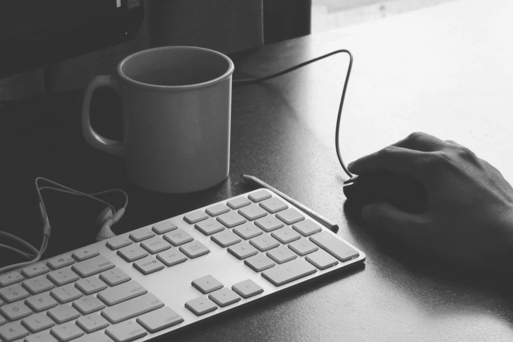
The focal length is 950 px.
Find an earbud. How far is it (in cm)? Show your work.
Pixel: (107, 223)
Edge pixels: (97, 241), (121, 208)
Size in the image = √((121 − 97)² + (241 − 208)²) = 41 px
Physical size ≈ 2.9 cm
Distance from the camera = focal length × physical size / size in the image = 950 × 2.9 / 41 = 67.2 cm
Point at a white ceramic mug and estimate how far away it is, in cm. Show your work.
Pixel: (170, 118)
Edge pixels: (165, 47), (175, 193)
Size in the image = √((175 − 165)² + (193 − 47)²) = 146 px
Physical size ≈ 10.9 cm
Distance from the camera = focal length × physical size / size in the image = 950 × 10.9 / 146 = 70.9 cm
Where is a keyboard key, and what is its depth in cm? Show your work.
Pixel: (132, 308)
Edge pixels: (103, 316), (160, 300)
Size in the image = √((160 − 103)² + (316 − 300)²) = 59 px
Physical size ≈ 3.6 cm
Distance from the camera = focal length × physical size / size in the image = 950 × 3.6 / 59 = 58.0 cm
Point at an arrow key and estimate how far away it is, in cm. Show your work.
Pixel: (224, 297)
Edge pixels: (208, 296), (240, 298)
Size in the image = √((240 − 208)² + (298 − 296)²) = 32 px
Physical size ≈ 2.0 cm
Distance from the camera = focal length × physical size / size in the image = 950 × 2.0 / 32 = 59.4 cm
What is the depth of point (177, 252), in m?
0.64
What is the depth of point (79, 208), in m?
0.71
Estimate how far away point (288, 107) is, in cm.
87.6
